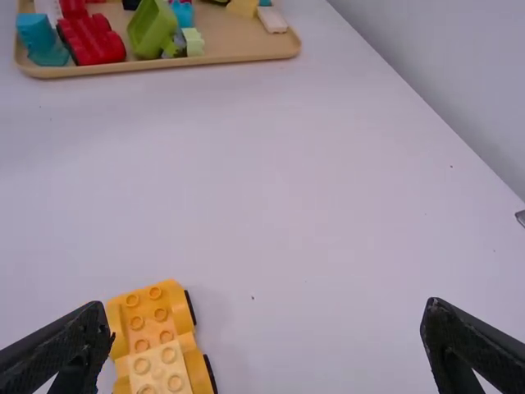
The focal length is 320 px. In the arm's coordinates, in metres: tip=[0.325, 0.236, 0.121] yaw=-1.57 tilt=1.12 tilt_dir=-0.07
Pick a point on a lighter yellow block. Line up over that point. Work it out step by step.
Lighter yellow block: pixel (158, 372)
Spot straight below the gripper: (233, 392)
Offset right in the image: about -0.046 m
Offset up in the image: about 0.005 m
Image right, in the arm's axes = (cos(yaw), sin(yaw)) = (cos(-1.57), sin(-1.57)) = (0.001, -1.000)
Image up, in the arm's axes = (-sin(yaw), cos(yaw)) = (1.000, 0.001)
Move = offset right * image right + offset up * image up = -0.046 * (0.001, -1.000) + 0.005 * (1.000, 0.001) = (0.005, 0.046) m
Target = tip + move = (0.325, 0.236) + (0.005, 0.046) = (0.330, 0.282) m
Length of the move = sqrt(0.005^2 + 0.046^2) = 0.046 m
Lined up to begin with (within 0.02 m)? 0.046 >= 0.02, so no
